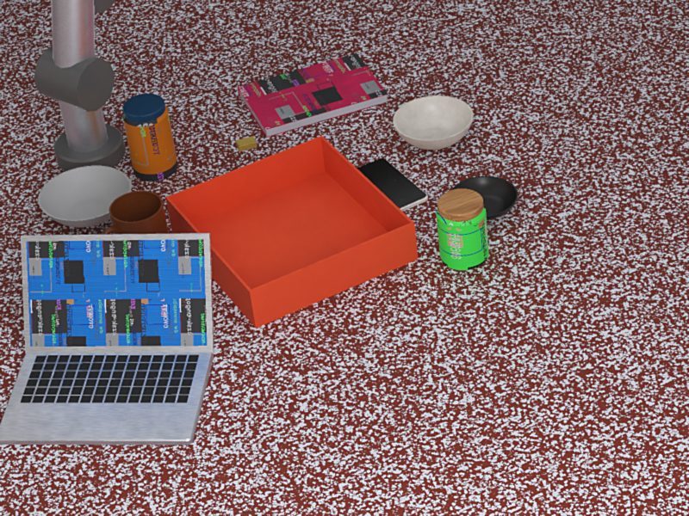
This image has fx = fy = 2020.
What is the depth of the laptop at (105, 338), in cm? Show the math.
Real size ≈ 30.4 cm
Opposite edges: (25, 338), (212, 339)
Size in pixels = √((212 − 25)² + (339 − 338)²) = 187 px
Distance = focal length × real size ÷ size in pixels = 2020 × 30.4 ÷ 187 = 328.4 cm
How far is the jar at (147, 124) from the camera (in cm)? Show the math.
Real size ≈ 15.6 cm
Opposite edges: (141, 94), (158, 180)
Size in pixels = √((158 − 141)² + (180 − 94)²) = 88 px
Distance = focal length × real size ÷ size in pixels = 2020 × 15.6 ÷ 88 = 358.1 cm
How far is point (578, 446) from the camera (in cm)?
292.6
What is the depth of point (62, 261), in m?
3.181
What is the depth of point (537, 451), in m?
2.926
